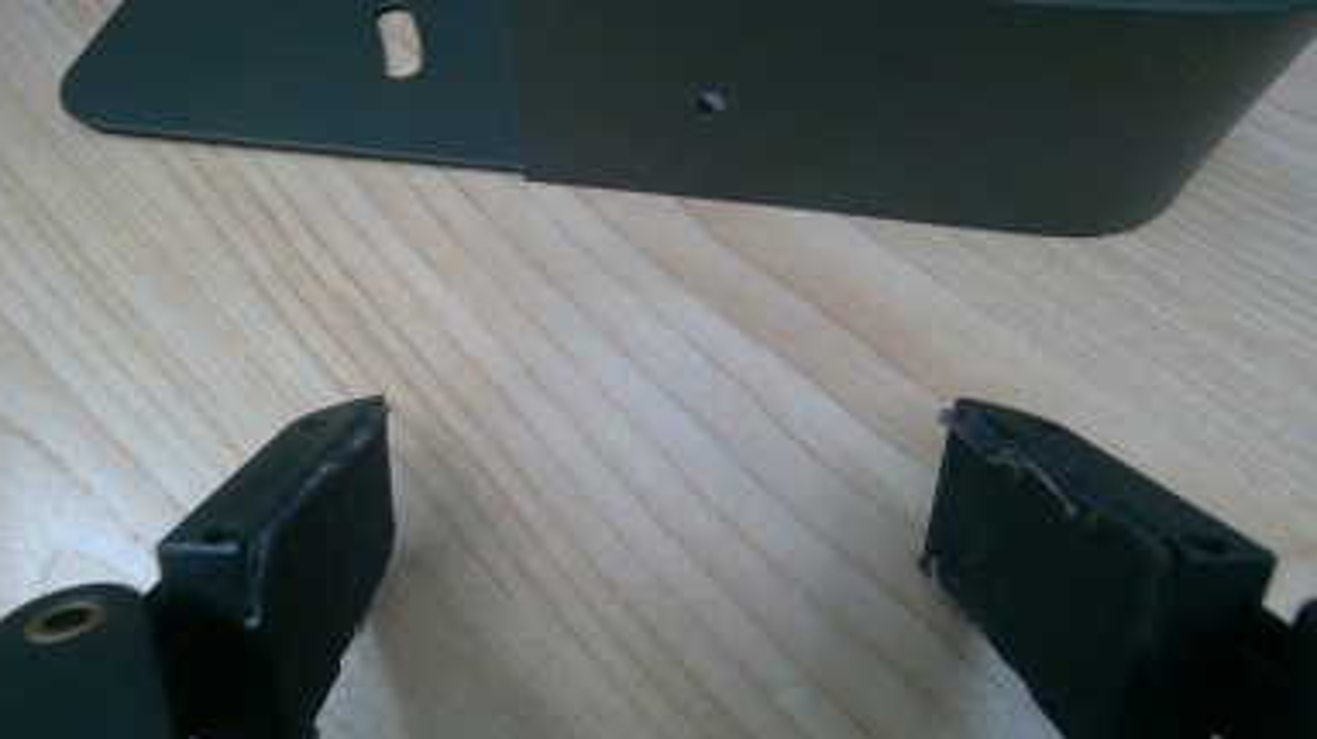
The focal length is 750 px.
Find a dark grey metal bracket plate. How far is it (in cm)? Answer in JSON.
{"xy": [974, 111], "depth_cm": 11.2}
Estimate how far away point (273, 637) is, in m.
0.065
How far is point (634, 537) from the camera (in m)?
0.106
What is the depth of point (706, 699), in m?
0.095
